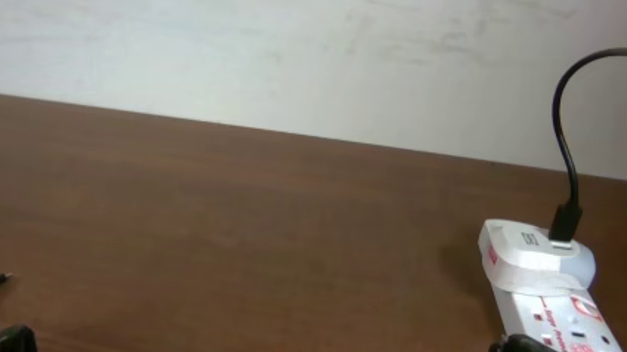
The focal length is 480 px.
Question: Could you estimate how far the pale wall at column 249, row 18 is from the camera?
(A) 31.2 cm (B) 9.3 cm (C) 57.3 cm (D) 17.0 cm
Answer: C

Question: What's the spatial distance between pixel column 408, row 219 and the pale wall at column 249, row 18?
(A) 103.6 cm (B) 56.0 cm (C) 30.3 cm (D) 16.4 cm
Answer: C

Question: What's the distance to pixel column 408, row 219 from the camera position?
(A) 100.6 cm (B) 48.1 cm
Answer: B

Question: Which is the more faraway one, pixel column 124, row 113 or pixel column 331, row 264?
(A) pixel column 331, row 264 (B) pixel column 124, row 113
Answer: B

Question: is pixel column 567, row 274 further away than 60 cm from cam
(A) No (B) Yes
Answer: A

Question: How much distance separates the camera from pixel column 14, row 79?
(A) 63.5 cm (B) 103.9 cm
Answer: A

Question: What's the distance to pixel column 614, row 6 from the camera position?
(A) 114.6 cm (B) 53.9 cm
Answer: B

